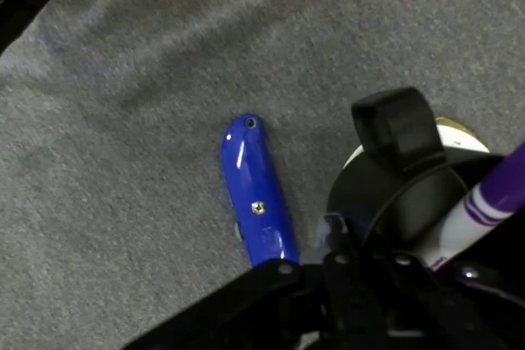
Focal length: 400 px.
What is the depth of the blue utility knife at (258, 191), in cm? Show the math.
Physical span ~ 3.3 cm
Edges: (230, 199), (278, 186)
Span in pixels = sqrt((278 - 230)**2 + (199 - 186)**2) = 50 px
Distance from the camera = focal length * physical span / span in pixels = 400 * 3.3 / 50 = 26.4 cm
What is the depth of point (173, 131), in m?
0.268
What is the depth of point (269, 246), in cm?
26.7
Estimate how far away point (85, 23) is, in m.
0.256
